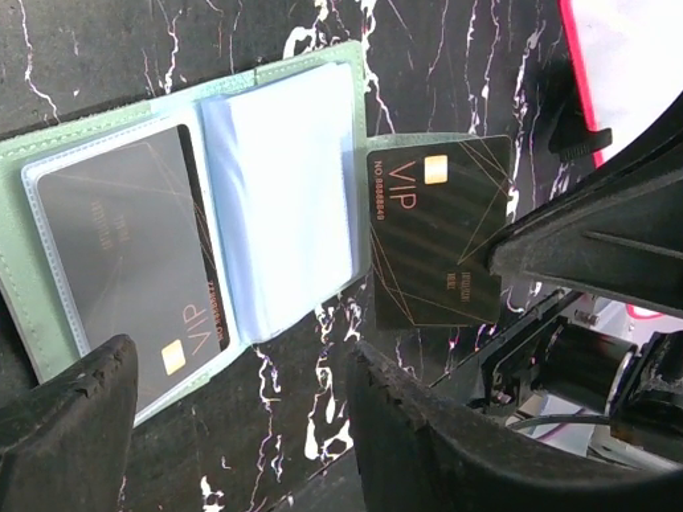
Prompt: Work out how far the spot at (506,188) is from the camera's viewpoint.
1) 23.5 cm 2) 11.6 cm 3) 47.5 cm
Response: 1

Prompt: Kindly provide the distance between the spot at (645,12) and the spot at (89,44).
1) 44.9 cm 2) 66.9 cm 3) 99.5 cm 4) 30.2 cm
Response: 4

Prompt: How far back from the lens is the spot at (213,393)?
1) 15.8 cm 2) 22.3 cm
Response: 2

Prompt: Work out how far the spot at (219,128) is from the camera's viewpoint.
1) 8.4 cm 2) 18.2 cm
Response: 2

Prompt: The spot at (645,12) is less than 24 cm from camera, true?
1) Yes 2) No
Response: 2

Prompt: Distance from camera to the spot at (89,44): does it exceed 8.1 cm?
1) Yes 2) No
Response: 1

